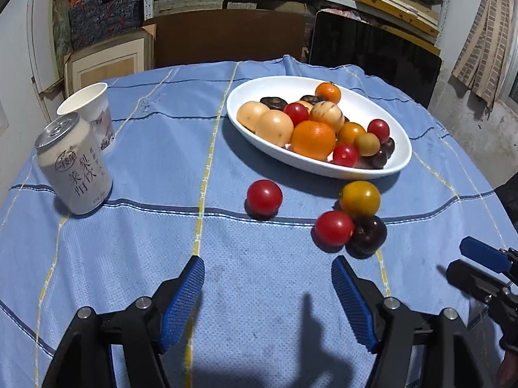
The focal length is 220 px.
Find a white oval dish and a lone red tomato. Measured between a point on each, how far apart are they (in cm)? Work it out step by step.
White oval dish: at (395, 168), depth ≈ 19.8 cm
Lone red tomato: at (264, 195), depth ≈ 17.5 cm
Gap across the image ≈ 13.8 cm
Depth gap = 19.8 - 17.5 = 2.3 cm
Total distance = √(gap across the image² + depth gap²) = √(13.8² + 2.3²) = 14.0 cm
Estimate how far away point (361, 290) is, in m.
0.081
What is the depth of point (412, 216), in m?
0.209
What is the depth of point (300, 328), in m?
0.134
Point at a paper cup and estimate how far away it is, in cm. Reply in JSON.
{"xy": [91, 108], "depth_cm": 16.7}
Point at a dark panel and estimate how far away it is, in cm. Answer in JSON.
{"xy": [374, 54], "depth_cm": 94.7}
